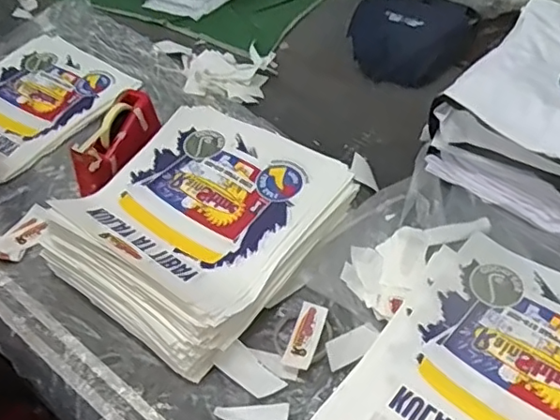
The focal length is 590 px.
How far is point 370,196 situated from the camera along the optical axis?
100.3 cm

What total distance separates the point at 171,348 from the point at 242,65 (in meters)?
0.71

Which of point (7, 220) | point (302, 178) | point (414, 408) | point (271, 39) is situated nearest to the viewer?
point (414, 408)

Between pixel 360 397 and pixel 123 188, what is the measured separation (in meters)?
0.52

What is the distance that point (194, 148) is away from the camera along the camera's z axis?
3.466ft

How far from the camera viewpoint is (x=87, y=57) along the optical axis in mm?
1369

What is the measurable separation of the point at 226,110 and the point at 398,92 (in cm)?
35.5

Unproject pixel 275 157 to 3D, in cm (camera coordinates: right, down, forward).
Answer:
(-0.8, -9.0, 100.1)

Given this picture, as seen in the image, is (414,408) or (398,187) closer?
(414,408)

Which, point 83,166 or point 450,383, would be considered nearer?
point 450,383

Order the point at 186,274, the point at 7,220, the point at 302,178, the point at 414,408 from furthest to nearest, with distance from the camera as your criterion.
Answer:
the point at 7,220
the point at 302,178
the point at 186,274
the point at 414,408

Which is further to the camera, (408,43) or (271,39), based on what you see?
(271,39)

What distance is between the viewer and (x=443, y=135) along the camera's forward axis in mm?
989

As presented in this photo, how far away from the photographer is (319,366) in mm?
813

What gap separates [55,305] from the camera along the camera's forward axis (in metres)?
0.90

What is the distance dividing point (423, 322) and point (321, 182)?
0.918 feet

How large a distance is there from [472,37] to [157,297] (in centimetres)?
97.2

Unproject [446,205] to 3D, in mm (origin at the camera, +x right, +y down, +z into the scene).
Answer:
(278, -7, 986)

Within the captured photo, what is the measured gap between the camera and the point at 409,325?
2.696 ft

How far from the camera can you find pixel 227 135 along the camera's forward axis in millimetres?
1067

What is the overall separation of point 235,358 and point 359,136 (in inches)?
20.67

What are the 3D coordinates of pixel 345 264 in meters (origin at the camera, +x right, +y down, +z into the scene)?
(0.100, 0.084, 0.899)

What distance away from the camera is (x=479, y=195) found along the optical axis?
0.99m
